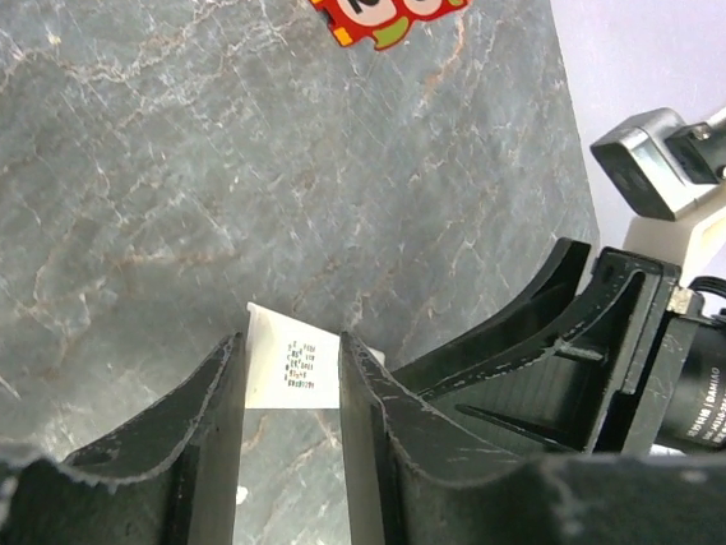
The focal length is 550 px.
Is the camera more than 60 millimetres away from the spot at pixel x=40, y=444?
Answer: Yes.
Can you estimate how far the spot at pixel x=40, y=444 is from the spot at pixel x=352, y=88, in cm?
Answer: It comes to 21.8 centimetres.
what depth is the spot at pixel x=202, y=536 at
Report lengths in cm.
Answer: Close to 6.6 centimetres.
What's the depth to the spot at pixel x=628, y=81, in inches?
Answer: That's 21.6 inches.
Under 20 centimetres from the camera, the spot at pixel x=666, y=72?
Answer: No.
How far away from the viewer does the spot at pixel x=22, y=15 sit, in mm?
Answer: Somewhere near 162 millimetres.
